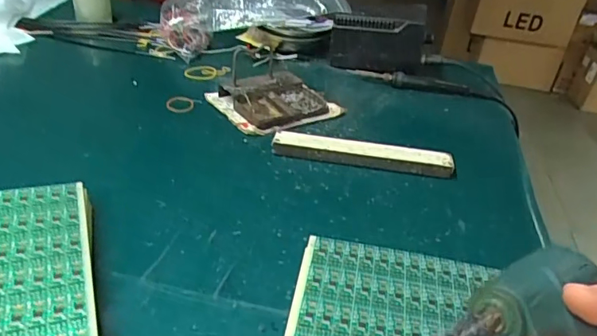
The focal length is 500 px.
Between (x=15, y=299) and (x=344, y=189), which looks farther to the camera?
(x=344, y=189)

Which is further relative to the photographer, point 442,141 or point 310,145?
point 442,141

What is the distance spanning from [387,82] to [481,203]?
11.26 inches

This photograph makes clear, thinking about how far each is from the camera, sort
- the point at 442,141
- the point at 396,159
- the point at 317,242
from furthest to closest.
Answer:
1. the point at 442,141
2. the point at 396,159
3. the point at 317,242

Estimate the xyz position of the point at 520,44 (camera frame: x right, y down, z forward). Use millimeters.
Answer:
(1108, -617, 2486)

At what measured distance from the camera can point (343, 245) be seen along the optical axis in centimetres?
39.9

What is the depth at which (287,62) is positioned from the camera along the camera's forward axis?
2.616 feet

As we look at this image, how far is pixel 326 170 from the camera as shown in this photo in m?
0.546

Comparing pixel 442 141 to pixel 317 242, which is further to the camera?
pixel 442 141

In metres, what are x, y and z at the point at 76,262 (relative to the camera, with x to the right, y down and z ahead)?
(-0.161, 0.068, 0.361)

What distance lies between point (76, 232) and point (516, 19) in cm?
245.6

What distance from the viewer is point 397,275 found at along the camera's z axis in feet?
1.243

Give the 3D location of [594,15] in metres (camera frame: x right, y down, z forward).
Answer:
(1.320, -0.680, 2.227)

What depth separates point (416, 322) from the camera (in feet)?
1.128

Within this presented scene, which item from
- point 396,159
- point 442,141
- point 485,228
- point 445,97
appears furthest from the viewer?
point 445,97

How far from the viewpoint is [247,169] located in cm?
53.4

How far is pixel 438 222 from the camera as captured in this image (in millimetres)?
482

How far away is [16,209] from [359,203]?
0.999ft

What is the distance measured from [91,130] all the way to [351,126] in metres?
0.309

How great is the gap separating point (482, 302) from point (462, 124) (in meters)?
0.475

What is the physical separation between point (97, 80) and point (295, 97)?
0.260 metres

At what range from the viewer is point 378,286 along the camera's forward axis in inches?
14.50

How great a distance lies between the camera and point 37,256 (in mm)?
360
